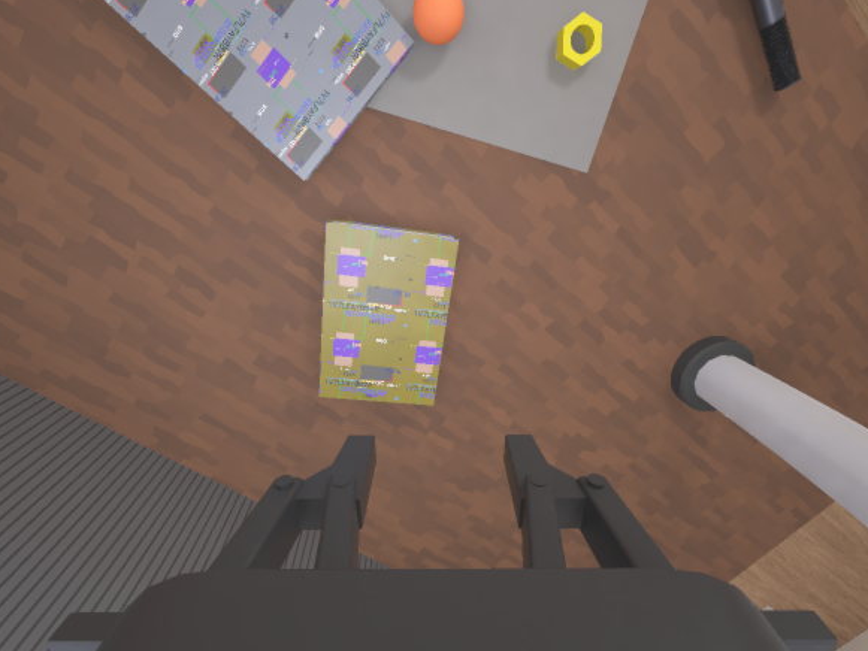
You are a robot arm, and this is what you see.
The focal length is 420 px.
Prompt: How much should the hand move in the plane normal to the approach direction to point right at the nut seen at (590, 38), in centimetres? Number only. Use signs: + is right and down.
Response: +12.7, -18.1

Prompt: What is the remaining forward travel for the fingers to reach the ball seen at (438, 17), in centimetres? Number only.
Response: 27.5

Prompt: The book seen at (384, 311) — how far ahead of the fingertips along the approach axis, in centimetres? Number only.
Response: 27.0

Prompt: Tell me the up/down offset of the ball seen at (438, 17) relative to the end effector's line of sight in the wrist image. (Unit: centimetres) Number only. Count down as positive.
Response: -18.5

Prompt: How far forward is point (256, 457), measured from the fingertips along where the gripper points, in centimetres? Number only.
Response: 28.3

Prompt: side-to-side offset of the book seen at (278, 60) from fingertips
(Unit: centimetres) Number only. Positive means right.
Response: -12.7

